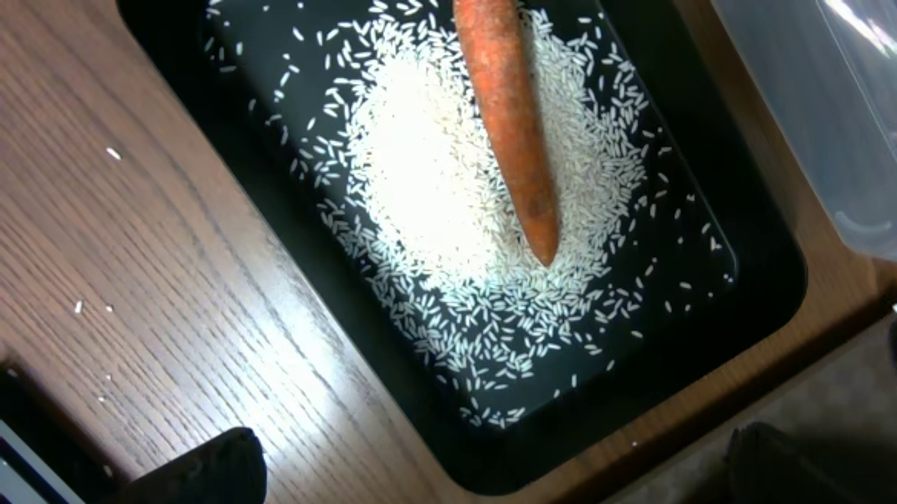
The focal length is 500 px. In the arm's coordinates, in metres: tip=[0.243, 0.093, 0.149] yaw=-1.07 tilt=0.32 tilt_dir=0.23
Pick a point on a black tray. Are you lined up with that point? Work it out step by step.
Black tray: at (499, 458)
Spot straight below the gripper: (463, 298)
Gap right in the picture ≈ 0.018 m
Gap up in the picture ≈ -0.080 m
Picture right, in the arm's axes = (cos(yaw), sin(yaw)) = (cos(-1.07), sin(-1.07)) = (0.480, -0.877)
Picture up, in the arm's axes = (-sin(yaw), cos(yaw)) = (0.877, 0.480)
Move = gap right · picture right + gap up · picture up = 0.018 · (0.480, -0.877) + (-0.080) · (0.877, 0.480) = (-0.062, -0.054) m
Goal = tip + move = (0.243, 0.093) + (-0.062, -0.054) = (0.181, 0.039) m
Distance to move = √((-0.062)² + (-0.054)²) = 0.082 m
Lined up (within 0.02 m)? 0.082 ≥ 0.02, so no
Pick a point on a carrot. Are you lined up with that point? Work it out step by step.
Carrot: at (488, 25)
Spot straight below the gripper: (463, 298)
Gap right in the picture ≈ 0.008 m
Gap up in the picture ≈ 0.120 m
Picture right, in the arm's axes = (cos(yaw), sin(yaw)) = (cos(-1.07), sin(-1.07)) = (0.480, -0.877)
Picture up, in the arm's axes = (-sin(yaw), cos(yaw)) = (0.877, 0.480)
Move = gap right · picture right + gap up · picture up = 0.008 · (0.480, -0.877) + 0.120 · (0.877, 0.480) = (0.109, 0.051) m
Goal = tip + move = (0.243, 0.093) + (0.109, 0.051) = (0.352, 0.144) m
Distance to move = √(0.109² + 0.051²) = 0.120 m
Lined up (within 0.02 m)? 0.120 ≥ 0.02, so no
